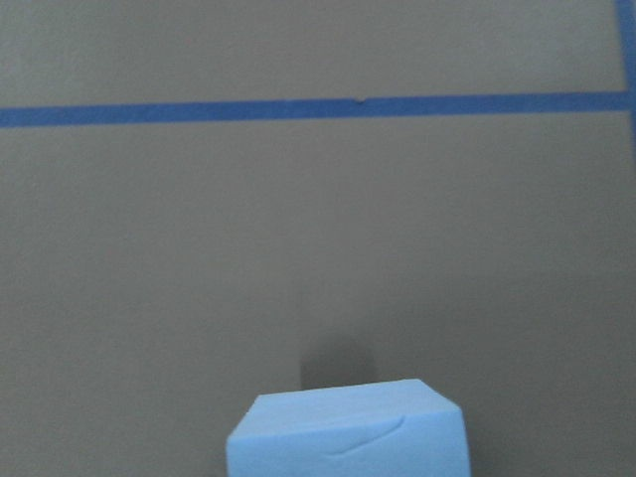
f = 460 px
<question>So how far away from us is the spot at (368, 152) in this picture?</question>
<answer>Roughly 21.9 cm</answer>
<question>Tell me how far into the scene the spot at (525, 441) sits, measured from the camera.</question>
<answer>Roughly 19.5 cm</answer>
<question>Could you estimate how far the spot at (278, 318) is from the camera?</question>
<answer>Roughly 20.5 cm</answer>
